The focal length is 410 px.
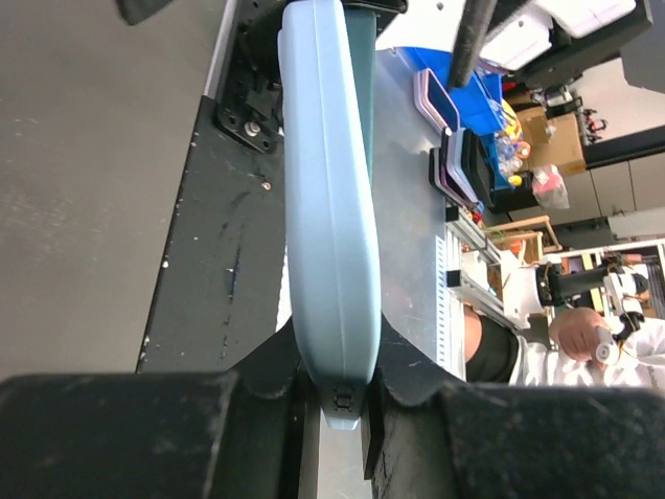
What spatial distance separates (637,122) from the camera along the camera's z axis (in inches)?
159.89

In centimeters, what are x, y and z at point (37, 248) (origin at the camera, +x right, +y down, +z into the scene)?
(-16.7, -0.1, 23.1)

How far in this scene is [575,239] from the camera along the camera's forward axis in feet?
14.333

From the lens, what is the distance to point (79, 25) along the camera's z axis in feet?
0.887

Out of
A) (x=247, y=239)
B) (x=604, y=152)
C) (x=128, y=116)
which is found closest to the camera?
(x=128, y=116)

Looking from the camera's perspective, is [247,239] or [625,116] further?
[625,116]

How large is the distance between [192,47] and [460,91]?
617 mm

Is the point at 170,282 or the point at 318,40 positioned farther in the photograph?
the point at 170,282

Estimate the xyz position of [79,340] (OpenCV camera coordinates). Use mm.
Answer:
(-149, 54, 241)

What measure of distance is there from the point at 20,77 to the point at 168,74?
10.6 centimetres

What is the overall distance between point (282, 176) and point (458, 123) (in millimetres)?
563

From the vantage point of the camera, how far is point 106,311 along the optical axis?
25.5 cm

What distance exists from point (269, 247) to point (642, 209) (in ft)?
15.896

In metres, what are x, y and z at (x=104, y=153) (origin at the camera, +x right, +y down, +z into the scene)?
(-0.151, -0.064, 0.270)

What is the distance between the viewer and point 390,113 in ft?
2.092

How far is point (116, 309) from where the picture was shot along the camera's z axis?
0.261 m

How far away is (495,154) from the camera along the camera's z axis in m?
2.749

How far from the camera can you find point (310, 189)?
5.6 cm

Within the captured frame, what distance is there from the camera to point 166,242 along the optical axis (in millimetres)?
298

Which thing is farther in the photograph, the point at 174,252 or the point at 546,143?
the point at 546,143

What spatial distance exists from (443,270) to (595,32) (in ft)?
1.329

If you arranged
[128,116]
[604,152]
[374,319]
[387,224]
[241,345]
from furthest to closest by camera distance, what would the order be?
[604,152], [387,224], [241,345], [128,116], [374,319]

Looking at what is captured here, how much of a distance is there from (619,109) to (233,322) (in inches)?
202.87
